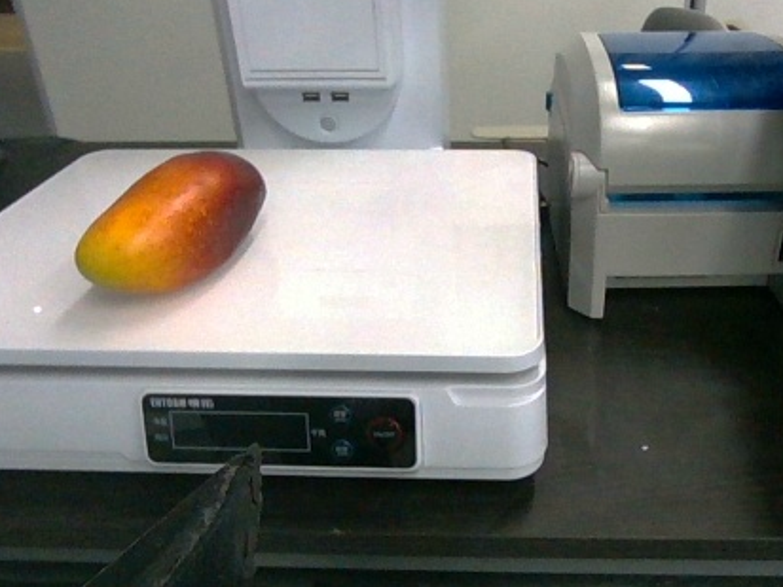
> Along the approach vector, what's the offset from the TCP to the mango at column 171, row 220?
267 mm.
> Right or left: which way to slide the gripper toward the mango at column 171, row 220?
Left.
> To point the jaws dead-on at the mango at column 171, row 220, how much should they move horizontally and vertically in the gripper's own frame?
174 mm to the left, 84 mm down.
